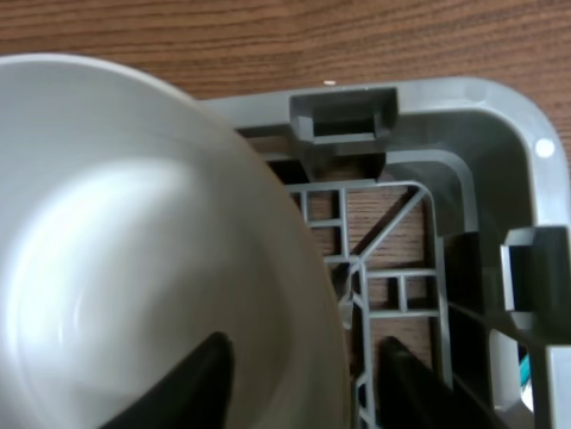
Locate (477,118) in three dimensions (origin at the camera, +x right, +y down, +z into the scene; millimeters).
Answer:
(52, -26, 101)

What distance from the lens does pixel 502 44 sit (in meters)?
0.197

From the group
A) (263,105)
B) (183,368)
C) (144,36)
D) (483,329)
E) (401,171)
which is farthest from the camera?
(144,36)

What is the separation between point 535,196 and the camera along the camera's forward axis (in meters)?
0.094

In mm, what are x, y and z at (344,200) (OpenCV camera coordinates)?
(29, -7, 185)

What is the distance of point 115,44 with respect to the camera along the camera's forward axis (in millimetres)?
235

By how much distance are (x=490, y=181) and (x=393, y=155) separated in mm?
35

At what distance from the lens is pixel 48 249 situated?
11.5 centimetres

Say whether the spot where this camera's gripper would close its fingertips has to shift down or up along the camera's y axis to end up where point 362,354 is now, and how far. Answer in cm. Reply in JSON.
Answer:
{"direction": "down", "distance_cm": 3.3}

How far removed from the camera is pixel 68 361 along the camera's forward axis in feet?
0.391

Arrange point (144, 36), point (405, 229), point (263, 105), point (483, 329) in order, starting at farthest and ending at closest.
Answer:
point (144, 36) > point (405, 229) > point (483, 329) > point (263, 105)

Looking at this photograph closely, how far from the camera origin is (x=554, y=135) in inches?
3.69

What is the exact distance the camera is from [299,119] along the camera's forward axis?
117 millimetres

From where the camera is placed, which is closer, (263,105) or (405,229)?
(263,105)

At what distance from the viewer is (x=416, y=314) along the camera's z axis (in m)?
0.176

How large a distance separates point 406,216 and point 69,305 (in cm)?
14.1

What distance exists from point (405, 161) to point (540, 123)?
0.052m

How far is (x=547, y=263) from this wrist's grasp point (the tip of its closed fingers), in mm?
68

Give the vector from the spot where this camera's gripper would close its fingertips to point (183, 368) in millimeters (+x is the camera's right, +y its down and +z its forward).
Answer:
(-23, -5, -21)

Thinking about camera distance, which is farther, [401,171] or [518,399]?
[401,171]

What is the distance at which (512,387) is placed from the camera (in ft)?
0.405

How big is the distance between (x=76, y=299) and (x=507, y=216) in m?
0.131

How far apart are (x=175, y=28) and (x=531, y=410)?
0.249 metres

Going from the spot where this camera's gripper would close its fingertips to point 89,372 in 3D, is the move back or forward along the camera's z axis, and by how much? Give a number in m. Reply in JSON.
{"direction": "forward", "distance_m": 0.023}

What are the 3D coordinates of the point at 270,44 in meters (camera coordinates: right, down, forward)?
(-0.008, -0.096, 0.219)

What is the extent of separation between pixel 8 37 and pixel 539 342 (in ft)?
1.041
